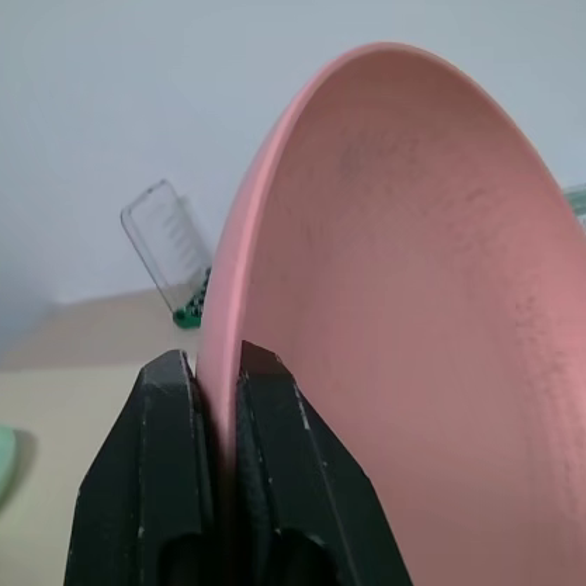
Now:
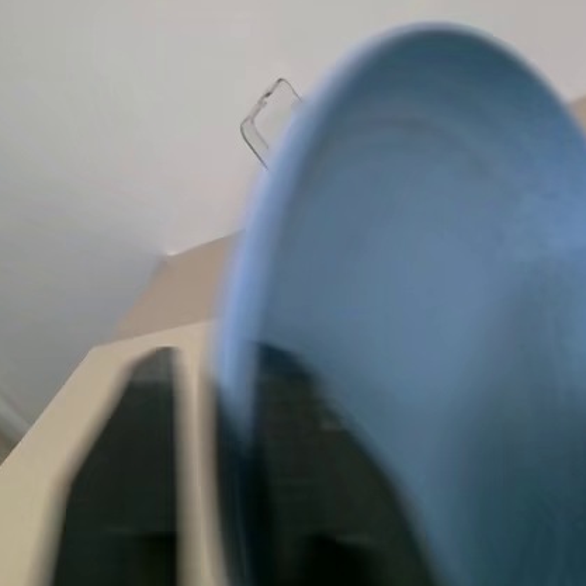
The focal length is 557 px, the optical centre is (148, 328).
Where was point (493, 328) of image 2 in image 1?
hidden
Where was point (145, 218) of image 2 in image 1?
[42, 267]
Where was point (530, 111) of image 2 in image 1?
moved
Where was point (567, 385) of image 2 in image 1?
hidden
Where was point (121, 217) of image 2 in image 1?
[21, 261]
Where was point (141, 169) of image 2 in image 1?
[44, 224]
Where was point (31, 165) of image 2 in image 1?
out of view
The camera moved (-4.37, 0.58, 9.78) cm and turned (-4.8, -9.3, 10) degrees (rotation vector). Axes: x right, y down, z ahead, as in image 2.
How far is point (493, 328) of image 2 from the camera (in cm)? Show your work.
In image 1: hidden, so can't triangulate
Estimated depth ≈ 15.6 cm
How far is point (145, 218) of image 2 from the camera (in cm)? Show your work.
In image 1: (42, 267)
Lens distortion: small
Without the rotation = (42, 267) rotated by (4.8, 9.3, -10) degrees = (120, 232)
Parallax in x = 120 - 145 = -25 px
Pixels from centre = 120 - 148 = -28 px
Depth = (focal length · move right - pixels from centre · move ahead) / parallax = (557 · (-4.37) - (-28) · 9.78) / (-25) = (-2434.09 - (-273.84)) / (-25) = -2160.25 / (-25) = 86.4 cm
